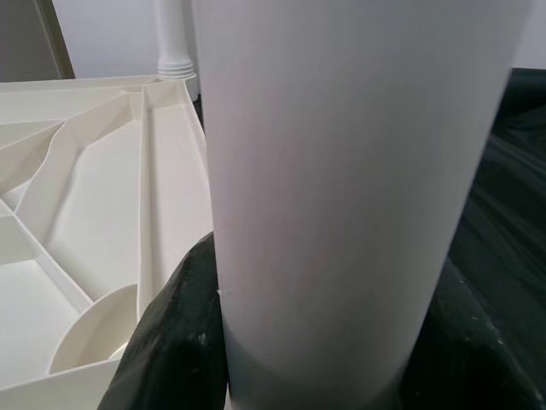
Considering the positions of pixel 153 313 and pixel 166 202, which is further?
pixel 166 202

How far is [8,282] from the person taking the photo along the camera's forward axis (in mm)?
165

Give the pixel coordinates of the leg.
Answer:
(358, 172)

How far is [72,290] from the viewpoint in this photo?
15.3 centimetres

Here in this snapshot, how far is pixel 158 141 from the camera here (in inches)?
12.11

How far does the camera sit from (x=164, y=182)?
9.69 inches

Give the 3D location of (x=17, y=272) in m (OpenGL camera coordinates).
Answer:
(-0.128, -0.035, -0.171)

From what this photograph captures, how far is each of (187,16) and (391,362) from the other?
0.497 metres

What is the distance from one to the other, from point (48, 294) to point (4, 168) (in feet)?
0.587

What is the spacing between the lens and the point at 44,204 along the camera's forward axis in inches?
8.97

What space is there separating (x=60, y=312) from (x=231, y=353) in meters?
0.121

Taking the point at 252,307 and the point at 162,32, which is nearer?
the point at 252,307

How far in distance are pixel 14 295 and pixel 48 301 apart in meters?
0.020

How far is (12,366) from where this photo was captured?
0.402 feet

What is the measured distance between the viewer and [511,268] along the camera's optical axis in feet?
0.630

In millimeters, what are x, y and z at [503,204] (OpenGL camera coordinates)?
(165, -2, -244)

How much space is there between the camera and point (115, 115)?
0.362 metres

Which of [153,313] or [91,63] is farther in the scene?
[91,63]
